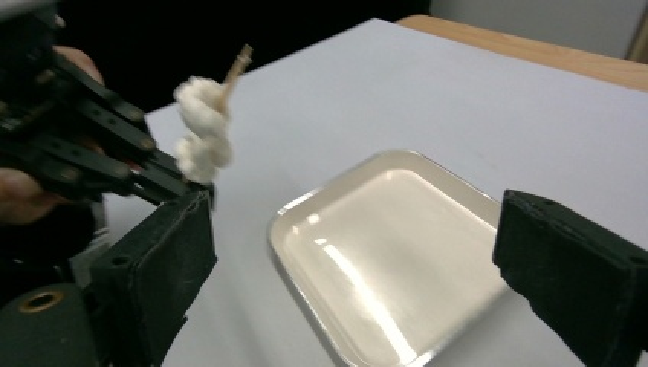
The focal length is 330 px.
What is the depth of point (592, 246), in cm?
6.2
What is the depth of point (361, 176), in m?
0.296
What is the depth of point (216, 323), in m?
0.230
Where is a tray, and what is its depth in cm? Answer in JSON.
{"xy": [382, 245], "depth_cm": 24.7}
